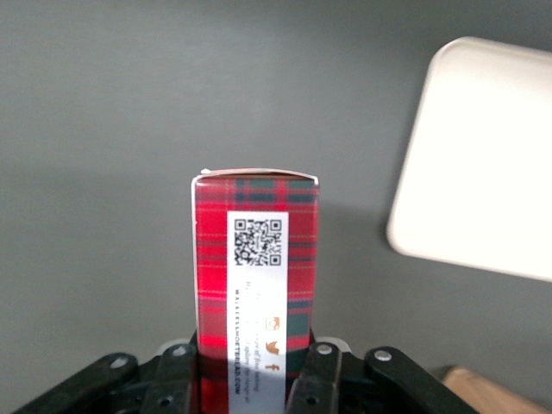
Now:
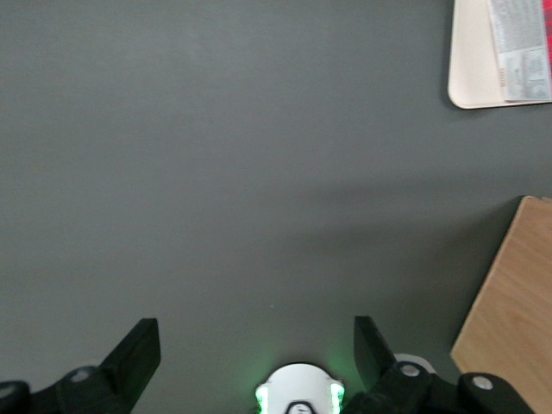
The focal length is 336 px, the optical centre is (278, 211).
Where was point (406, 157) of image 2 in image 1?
[324, 291]
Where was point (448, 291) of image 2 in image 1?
out of view
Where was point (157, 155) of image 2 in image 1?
[10, 210]
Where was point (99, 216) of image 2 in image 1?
out of view
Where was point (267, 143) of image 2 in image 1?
[157, 233]
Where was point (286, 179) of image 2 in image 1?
[172, 281]
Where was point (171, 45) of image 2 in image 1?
[59, 84]
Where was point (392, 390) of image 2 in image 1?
on the gripper
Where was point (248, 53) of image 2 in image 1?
[156, 121]
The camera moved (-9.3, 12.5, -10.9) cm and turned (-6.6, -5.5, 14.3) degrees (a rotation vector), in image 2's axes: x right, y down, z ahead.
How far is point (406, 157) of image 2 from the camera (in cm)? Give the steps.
Match in image 1: (324, 291)
Lens distortion: small
Corrected for the turn = (324, 291) rotated by (6.6, 5.5, -14.3) degrees = (370, 235)
Shift in y = 235 - 157 = 78 px
Pixels from centre = 235 - 211 = 24 px
Depth = (focal length * move down - pixels from centre * move ahead) / shift = (336 * 12.5 - 24 * (-10.9)) / 78 = (4200 - (-261.6)) / 78 = 4461.6 / 78 = 57.2 cm
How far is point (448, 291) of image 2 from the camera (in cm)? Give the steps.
Match in image 1: out of view, so can't triangulate
Depth by eye ≈ 65.0 cm
